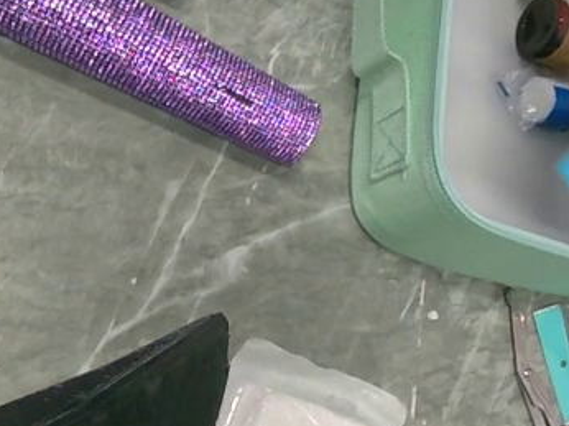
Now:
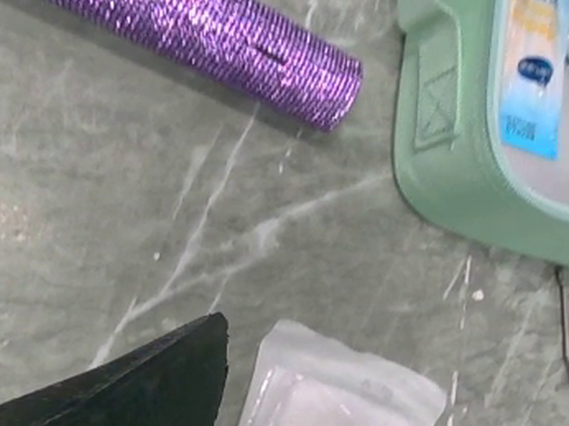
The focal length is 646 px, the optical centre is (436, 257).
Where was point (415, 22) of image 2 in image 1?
[367, 68]
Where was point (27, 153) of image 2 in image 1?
[13, 187]
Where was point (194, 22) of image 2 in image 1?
[170, 68]
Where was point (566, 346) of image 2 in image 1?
[517, 362]
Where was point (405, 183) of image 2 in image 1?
[362, 212]
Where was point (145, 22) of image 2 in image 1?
[125, 68]
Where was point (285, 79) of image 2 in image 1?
[252, 119]
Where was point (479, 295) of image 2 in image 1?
[433, 315]
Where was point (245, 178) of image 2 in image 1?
[215, 209]
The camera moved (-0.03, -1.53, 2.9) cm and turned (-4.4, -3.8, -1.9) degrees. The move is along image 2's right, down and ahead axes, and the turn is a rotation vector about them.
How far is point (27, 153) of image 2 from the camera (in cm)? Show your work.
Same point in image 1: (13, 187)
Lens distortion: too large to triangulate
Estimated depth ≈ 24.1 cm
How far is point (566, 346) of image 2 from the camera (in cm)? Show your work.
Same point in image 1: (517, 362)
Lens distortion: small
Without the rotation = (517, 362) rotated by (4.4, 3.8, 1.9) degrees = (557, 316)
Shift in y = 316 − 346 = -30 px
Pixels from centre = 316 − 257 = 59 px
Depth = (focal length × move down − pixels from centre × move ahead) / shift = (646 × (-1.53) − 59 × 2.9) / (-30) = (-988.38 − 171.1) / (-30) = -1159.48 / (-30) = 38.6 cm
